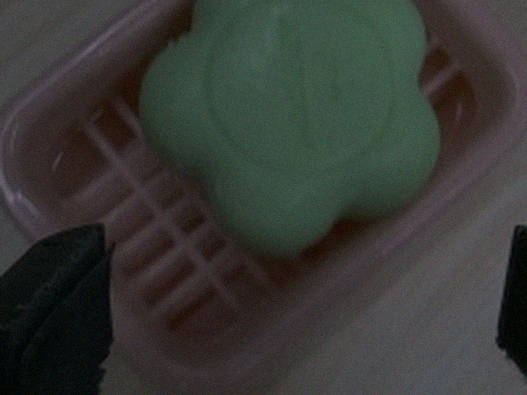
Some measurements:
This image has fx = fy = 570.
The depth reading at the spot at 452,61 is 15 cm.
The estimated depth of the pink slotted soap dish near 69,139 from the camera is 15 cm.
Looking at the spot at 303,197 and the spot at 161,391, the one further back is the spot at 161,391.
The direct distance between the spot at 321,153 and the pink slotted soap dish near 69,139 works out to 7 cm.
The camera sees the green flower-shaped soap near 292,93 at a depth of 12 cm.
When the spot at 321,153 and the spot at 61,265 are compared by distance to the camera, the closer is the spot at 61,265.
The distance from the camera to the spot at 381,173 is 12 cm.
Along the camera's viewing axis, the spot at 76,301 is 8 cm out.
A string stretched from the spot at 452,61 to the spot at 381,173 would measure 5 cm.
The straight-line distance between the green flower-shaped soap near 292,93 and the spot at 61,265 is 6 cm.
